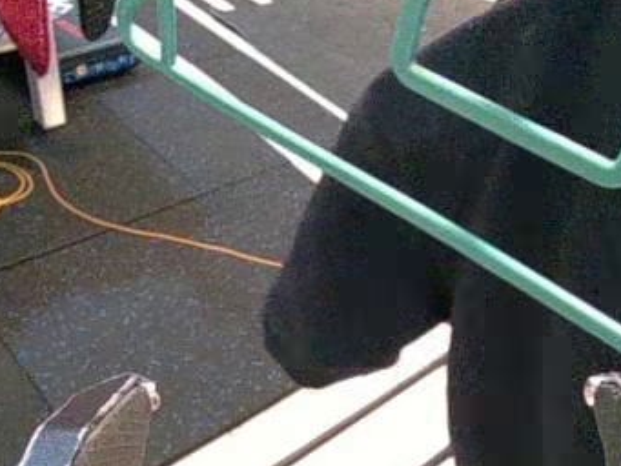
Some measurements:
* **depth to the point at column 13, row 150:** 1.441 meters
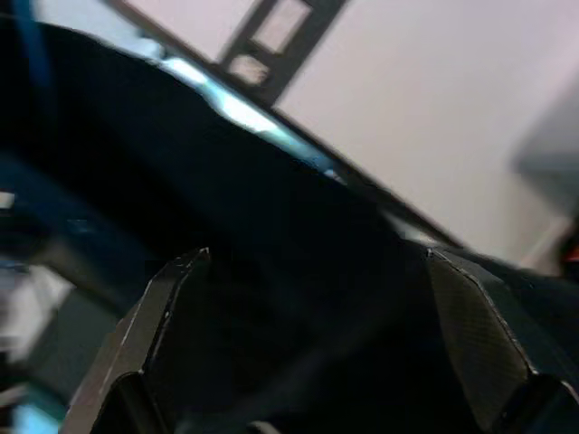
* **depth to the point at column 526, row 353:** 0.067 meters
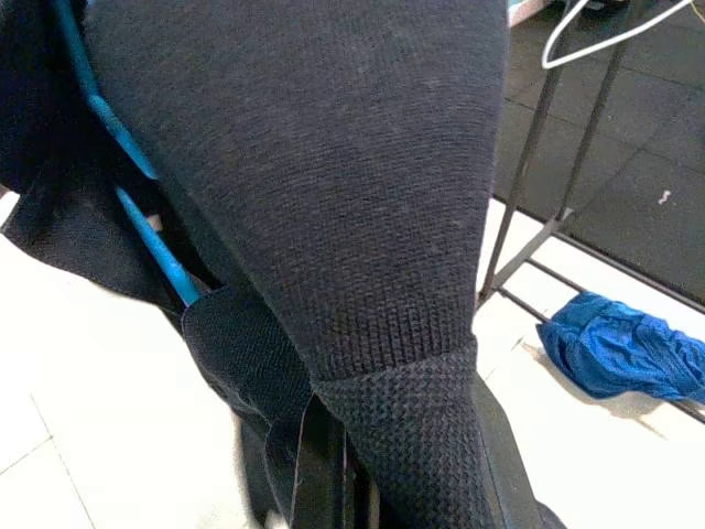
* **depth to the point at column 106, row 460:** 0.906 meters
